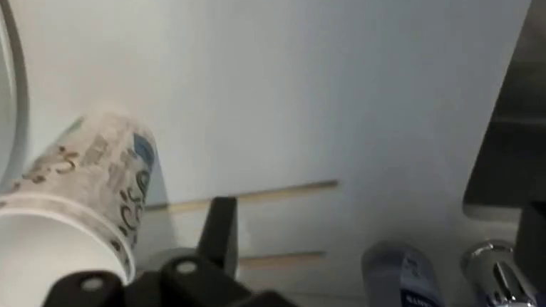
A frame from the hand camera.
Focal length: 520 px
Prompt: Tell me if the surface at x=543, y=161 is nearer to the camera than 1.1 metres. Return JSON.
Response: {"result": true}

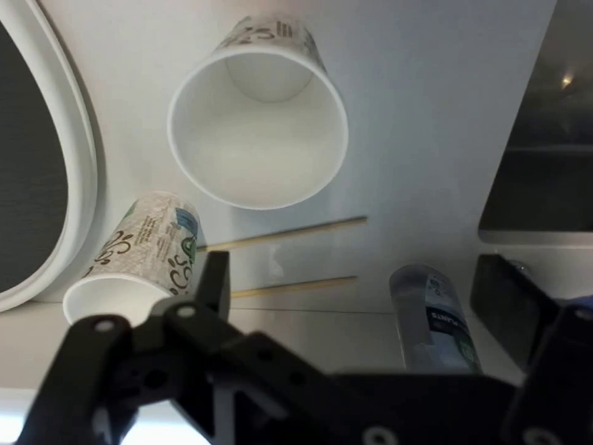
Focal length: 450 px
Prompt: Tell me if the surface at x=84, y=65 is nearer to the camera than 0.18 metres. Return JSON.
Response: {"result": false}

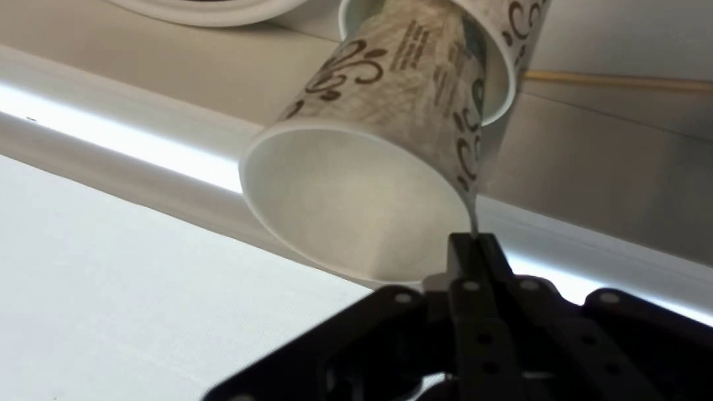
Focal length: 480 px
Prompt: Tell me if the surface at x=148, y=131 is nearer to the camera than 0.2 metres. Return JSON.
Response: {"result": false}

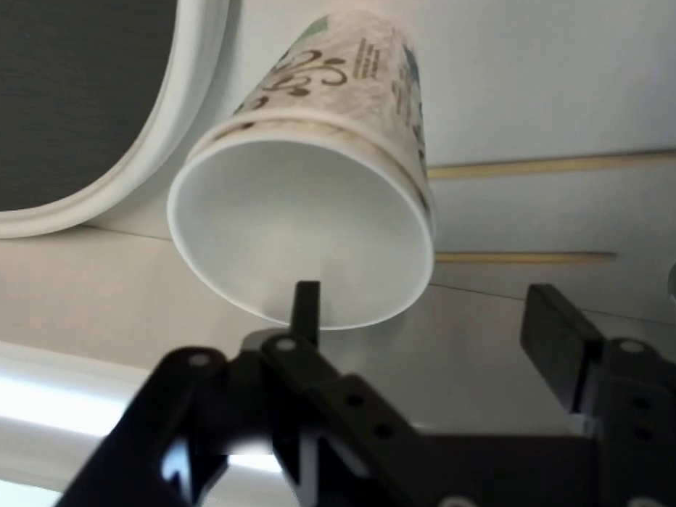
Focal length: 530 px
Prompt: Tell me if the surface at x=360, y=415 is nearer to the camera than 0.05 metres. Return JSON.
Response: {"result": false}

